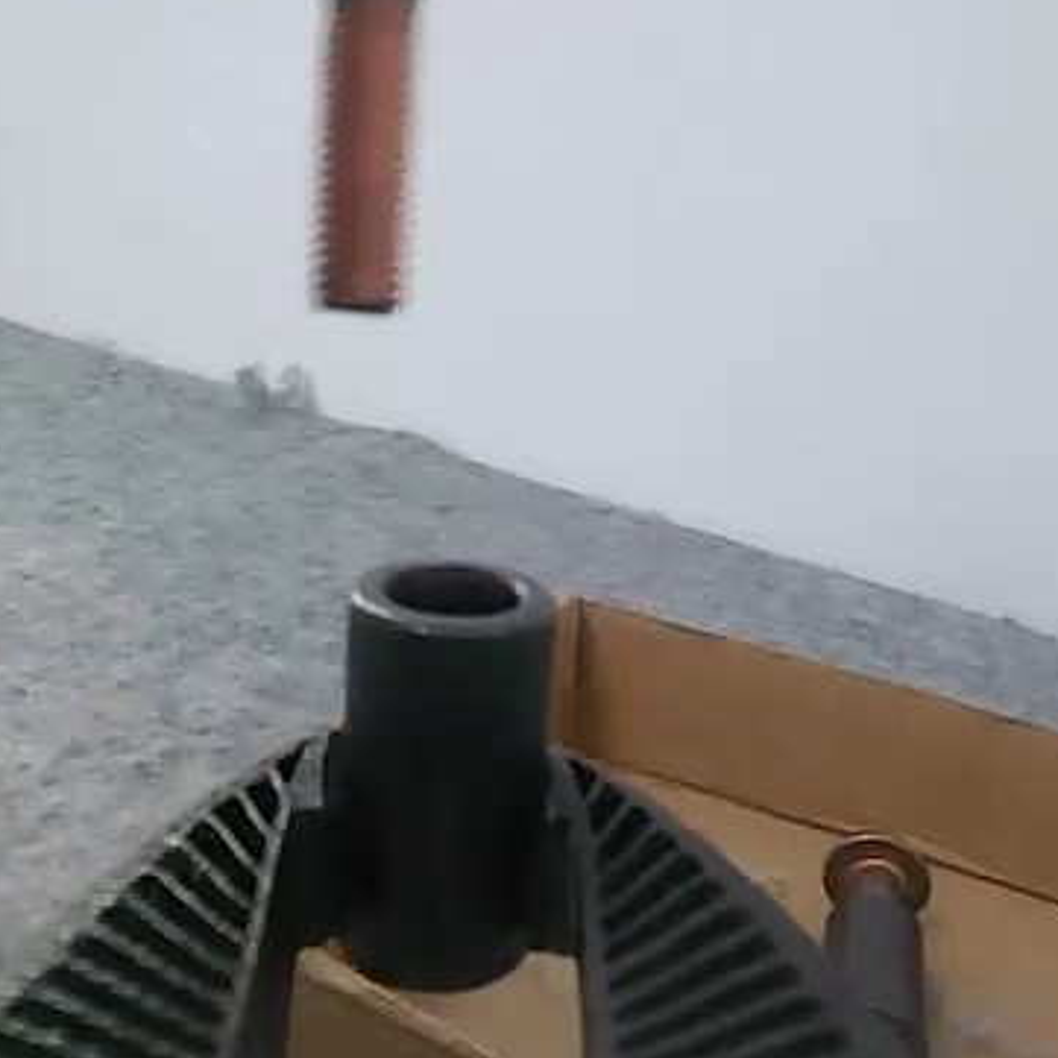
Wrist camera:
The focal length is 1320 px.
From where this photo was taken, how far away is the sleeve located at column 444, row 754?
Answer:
11.2 centimeters.
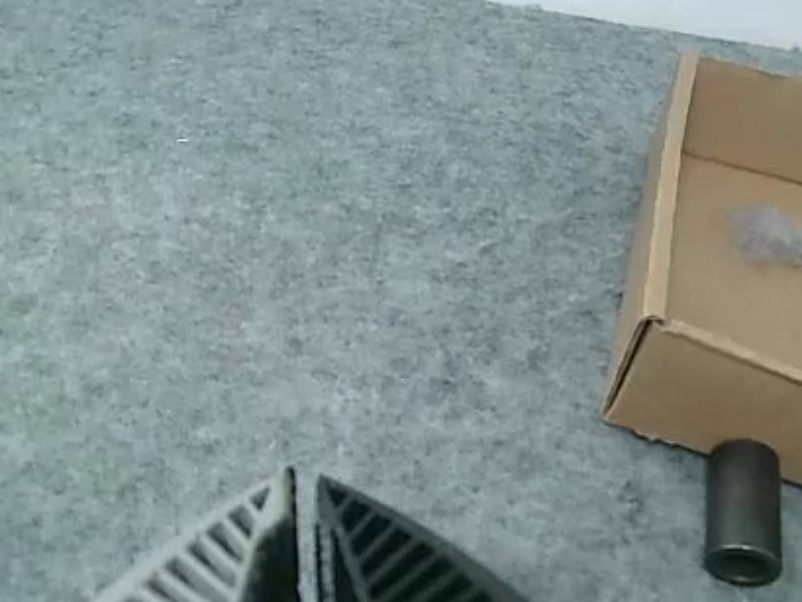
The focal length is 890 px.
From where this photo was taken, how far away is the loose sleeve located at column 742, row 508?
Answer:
20.9 centimeters.
